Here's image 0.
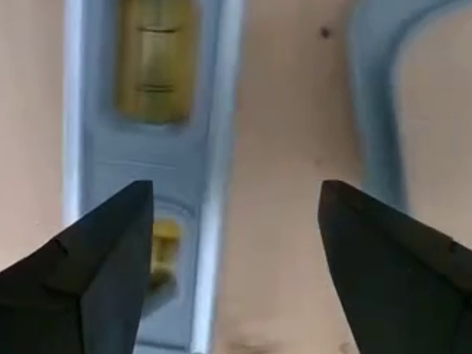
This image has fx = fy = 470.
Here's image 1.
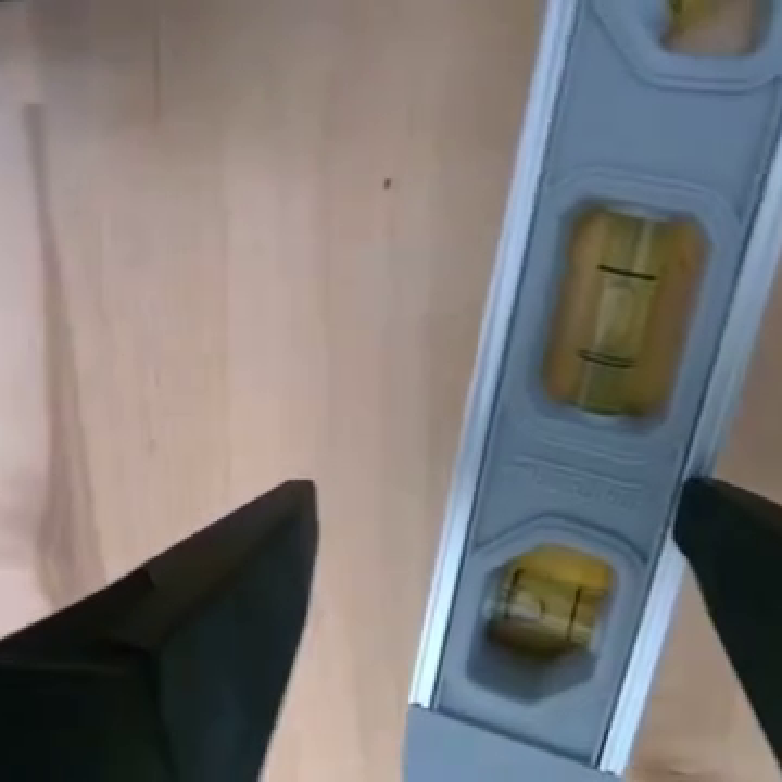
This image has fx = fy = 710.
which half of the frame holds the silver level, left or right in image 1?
Right
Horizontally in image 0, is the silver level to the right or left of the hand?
Left
